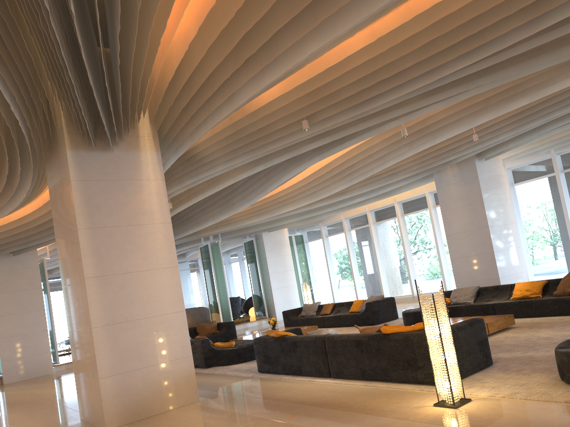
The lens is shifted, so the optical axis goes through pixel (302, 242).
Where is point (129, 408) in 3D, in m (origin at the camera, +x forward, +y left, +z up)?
(6.19, 2.16, -2.10)

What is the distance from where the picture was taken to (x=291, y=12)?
14.2ft

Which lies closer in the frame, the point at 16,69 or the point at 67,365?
the point at 16,69

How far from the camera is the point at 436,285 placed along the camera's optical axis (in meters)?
16.4

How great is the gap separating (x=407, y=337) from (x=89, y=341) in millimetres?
3923

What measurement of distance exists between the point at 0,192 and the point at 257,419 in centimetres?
596

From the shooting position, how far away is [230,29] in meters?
4.87

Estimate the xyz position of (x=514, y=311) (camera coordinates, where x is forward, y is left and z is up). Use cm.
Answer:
(904, -388, -128)

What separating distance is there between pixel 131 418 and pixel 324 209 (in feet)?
37.1

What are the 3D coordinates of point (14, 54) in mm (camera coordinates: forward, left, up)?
(4426, 2576, 1685)

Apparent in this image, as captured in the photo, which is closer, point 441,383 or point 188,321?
point 441,383

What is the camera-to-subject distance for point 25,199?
891 centimetres

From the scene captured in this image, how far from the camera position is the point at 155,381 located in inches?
254

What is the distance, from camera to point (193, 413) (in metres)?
6.06

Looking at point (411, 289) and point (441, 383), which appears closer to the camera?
point (441, 383)

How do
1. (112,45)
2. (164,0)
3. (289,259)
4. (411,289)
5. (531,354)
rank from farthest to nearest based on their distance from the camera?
(289,259) > (411,289) > (531,354) > (112,45) > (164,0)

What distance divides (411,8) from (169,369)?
528cm

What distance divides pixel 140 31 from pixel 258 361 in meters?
5.14

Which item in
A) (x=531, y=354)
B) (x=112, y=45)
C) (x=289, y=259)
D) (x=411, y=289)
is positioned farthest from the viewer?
(x=289, y=259)

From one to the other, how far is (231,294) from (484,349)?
21855mm

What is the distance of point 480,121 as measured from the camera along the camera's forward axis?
853 centimetres

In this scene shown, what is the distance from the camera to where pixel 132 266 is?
21.4 ft

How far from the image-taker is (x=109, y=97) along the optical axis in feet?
17.1
